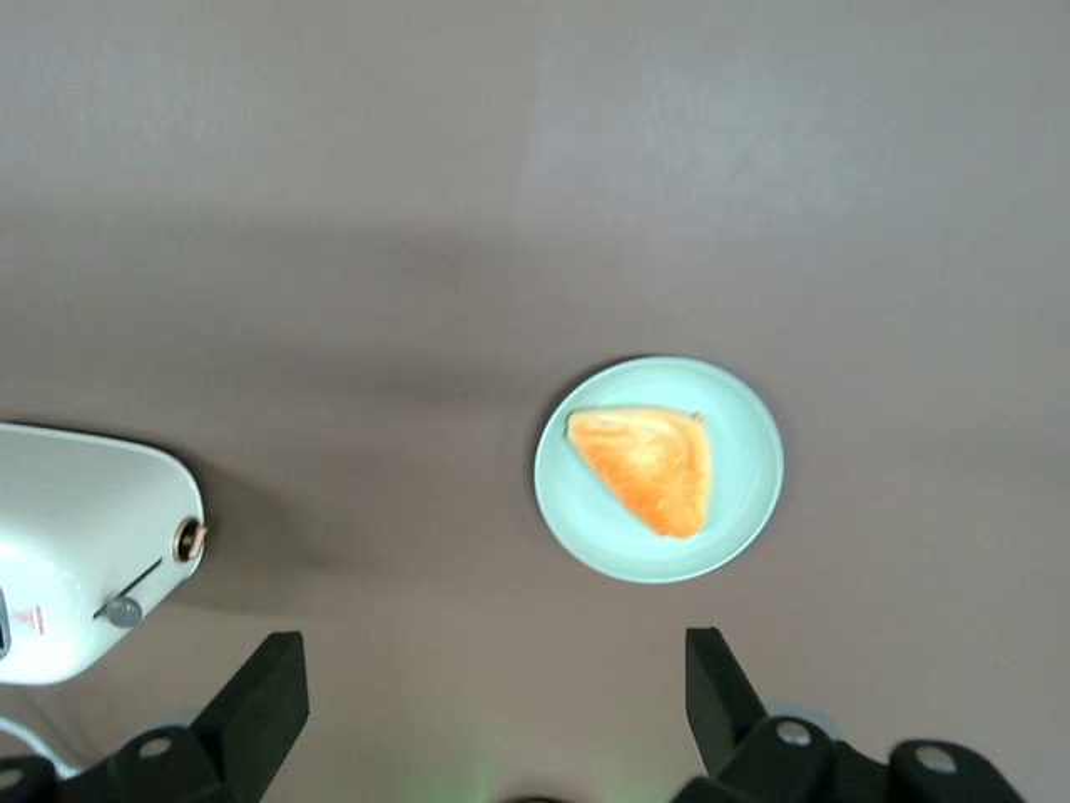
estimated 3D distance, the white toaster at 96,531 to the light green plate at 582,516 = 36.8 cm.
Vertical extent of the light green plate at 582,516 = 1.7 cm.
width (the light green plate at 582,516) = 20.4 cm.
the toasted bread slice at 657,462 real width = 9.7 cm.
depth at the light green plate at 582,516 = 55.5 cm.
